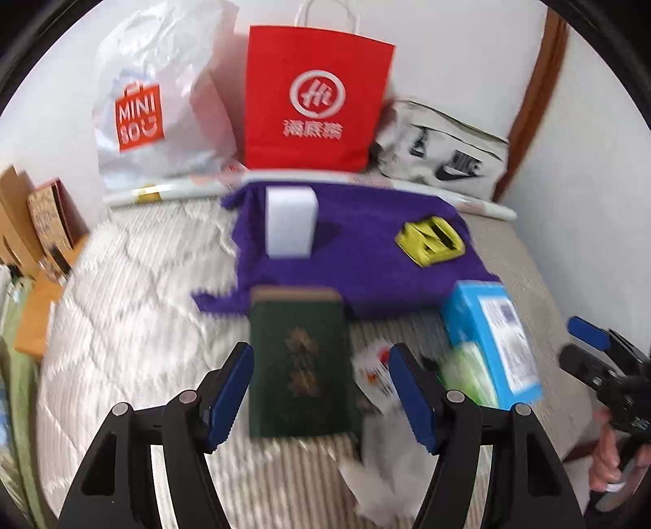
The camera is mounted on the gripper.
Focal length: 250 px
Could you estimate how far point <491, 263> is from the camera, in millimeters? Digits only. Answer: 385
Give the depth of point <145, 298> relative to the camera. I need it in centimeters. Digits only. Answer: 24.2
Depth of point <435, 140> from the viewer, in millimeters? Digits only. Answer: 387
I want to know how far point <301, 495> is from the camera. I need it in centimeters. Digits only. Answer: 15.6
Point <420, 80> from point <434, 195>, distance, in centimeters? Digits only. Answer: 28.7
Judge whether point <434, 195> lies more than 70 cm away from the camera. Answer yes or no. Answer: no
